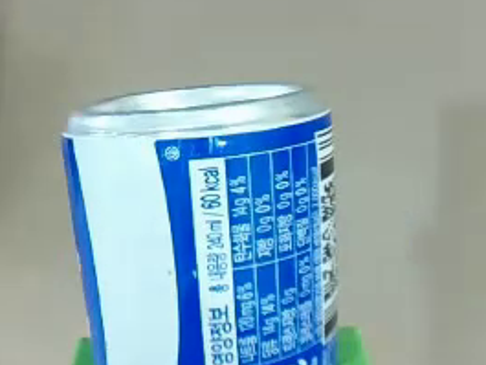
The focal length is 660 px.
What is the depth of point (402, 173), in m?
0.320
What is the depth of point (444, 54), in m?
0.308
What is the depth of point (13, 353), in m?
0.457
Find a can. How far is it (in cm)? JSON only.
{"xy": [200, 188], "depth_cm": 9.5}
